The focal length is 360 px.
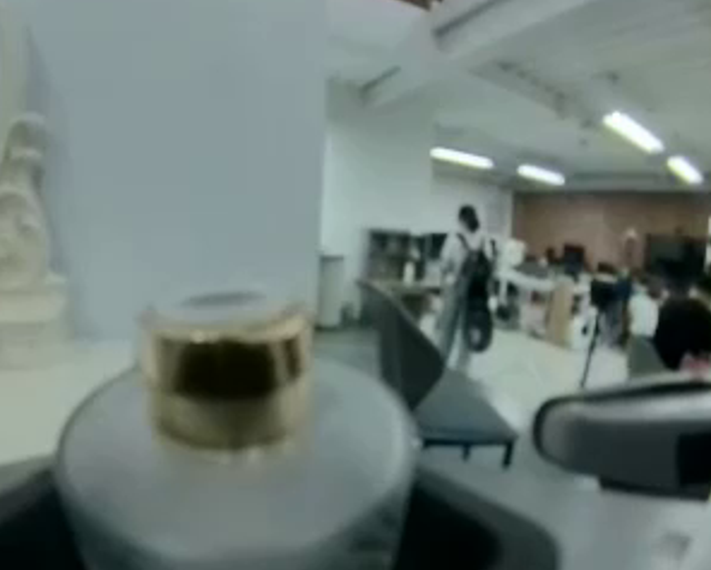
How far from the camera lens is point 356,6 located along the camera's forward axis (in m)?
2.597

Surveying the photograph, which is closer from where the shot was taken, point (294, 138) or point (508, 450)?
point (294, 138)

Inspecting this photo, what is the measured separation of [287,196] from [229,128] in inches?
7.38

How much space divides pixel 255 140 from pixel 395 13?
292.0 cm

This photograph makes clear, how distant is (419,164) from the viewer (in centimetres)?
480.5

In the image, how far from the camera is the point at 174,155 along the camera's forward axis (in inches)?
24.25

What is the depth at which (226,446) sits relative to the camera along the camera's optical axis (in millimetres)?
68

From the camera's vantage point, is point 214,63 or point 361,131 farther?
point 361,131

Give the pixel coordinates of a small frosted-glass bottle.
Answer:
[229,525]

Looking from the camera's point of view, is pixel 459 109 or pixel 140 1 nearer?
pixel 140 1

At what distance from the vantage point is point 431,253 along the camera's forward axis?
4.981 m

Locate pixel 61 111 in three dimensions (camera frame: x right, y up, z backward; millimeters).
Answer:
(-527, 336, -483)

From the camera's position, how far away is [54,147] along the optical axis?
1.600 ft

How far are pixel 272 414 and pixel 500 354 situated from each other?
15.263 ft

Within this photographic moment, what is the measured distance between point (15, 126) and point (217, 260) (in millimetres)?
463

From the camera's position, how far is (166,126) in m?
0.599

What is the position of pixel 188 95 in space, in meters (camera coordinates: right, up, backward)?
(-0.310, 0.385, -0.612)

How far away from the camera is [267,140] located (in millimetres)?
714
